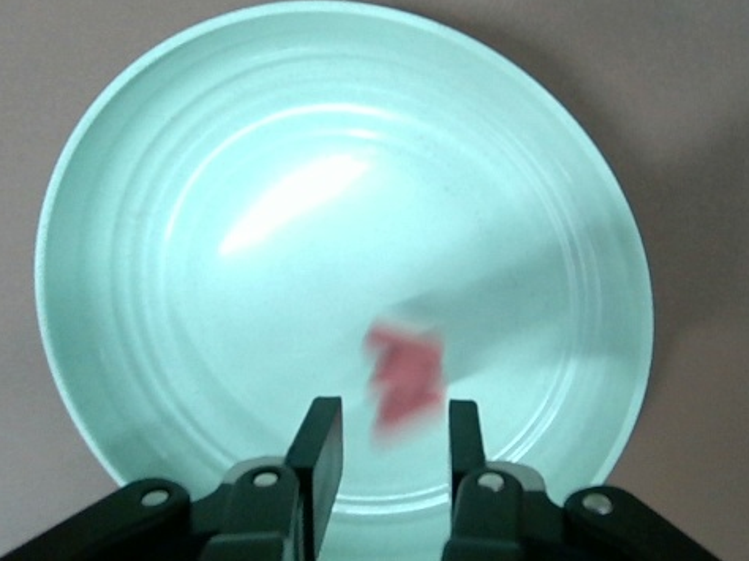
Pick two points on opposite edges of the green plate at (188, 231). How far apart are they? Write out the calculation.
Actual size ≈ 19.6 cm
Opposite edges: (73, 135), (622, 447)
Size in the image = √((622 - 73)² + (447 - 135)²) = 631 px
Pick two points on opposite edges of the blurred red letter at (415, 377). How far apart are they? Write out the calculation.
Actual size ≈ 2.6 cm
Opposite edges: (370, 382), (443, 375)
Size in the image = √((443 - 370)² + (382 - 375)²) = 73 px
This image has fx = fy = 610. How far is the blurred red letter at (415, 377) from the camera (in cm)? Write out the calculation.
Depth = focal length × actual size / size in the image = 610 × 2.6 / 73 = 21.7 cm
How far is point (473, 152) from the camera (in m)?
0.195
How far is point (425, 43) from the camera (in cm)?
17.5
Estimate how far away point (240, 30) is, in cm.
17.7
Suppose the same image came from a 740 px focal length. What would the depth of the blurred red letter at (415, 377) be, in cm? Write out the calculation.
Depth = focal length × actual size / size in the image = 740 × 2.6 / 73 = 26.4 cm
